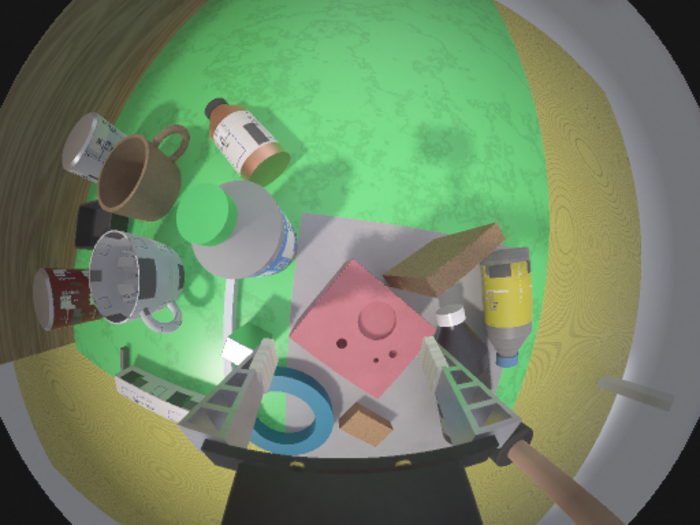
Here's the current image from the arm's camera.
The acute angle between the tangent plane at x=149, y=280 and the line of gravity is 1 degree.
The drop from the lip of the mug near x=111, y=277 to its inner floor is 83 mm.
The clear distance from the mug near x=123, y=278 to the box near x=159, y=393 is 94 mm.
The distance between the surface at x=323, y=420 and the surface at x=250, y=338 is 120 mm.
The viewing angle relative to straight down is 7 degrees.
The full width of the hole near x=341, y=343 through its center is 9 mm.
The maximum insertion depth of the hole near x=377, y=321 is 6 mm.
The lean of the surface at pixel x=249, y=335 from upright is 0 degrees.
